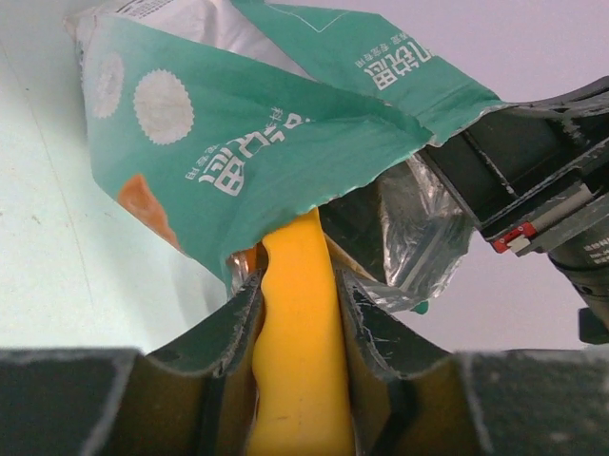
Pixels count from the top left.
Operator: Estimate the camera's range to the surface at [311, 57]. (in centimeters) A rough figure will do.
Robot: ~22 centimeters
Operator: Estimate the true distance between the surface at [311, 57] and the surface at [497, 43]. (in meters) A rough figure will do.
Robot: ~0.57 meters
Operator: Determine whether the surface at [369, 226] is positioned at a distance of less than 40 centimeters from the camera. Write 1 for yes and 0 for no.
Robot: 1
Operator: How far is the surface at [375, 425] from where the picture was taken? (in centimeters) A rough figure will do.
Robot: ~6 centimeters
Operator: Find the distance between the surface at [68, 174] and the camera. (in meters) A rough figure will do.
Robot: ~0.36 meters
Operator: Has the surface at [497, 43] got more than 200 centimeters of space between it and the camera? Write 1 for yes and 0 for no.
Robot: 0
